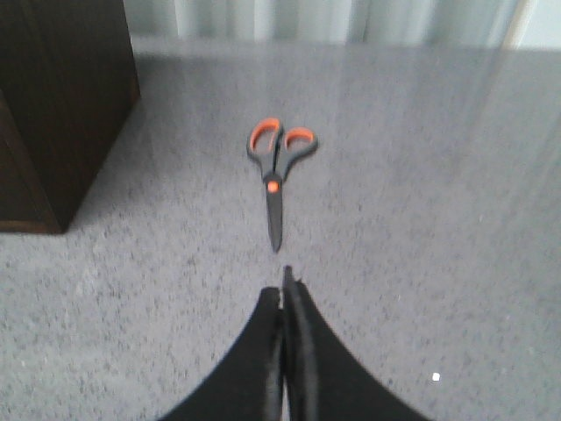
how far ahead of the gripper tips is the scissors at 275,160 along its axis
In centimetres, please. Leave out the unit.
34.7
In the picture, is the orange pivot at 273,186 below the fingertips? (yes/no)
No.
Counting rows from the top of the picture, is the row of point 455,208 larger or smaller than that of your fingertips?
Smaller.
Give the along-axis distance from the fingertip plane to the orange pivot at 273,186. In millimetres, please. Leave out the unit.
304
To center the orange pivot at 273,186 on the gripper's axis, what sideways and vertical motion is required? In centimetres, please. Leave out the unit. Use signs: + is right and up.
[-0.9, -6.5]
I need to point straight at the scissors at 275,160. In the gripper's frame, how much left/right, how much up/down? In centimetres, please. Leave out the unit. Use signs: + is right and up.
[-0.8, -5.0]
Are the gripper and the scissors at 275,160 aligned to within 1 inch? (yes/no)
No.
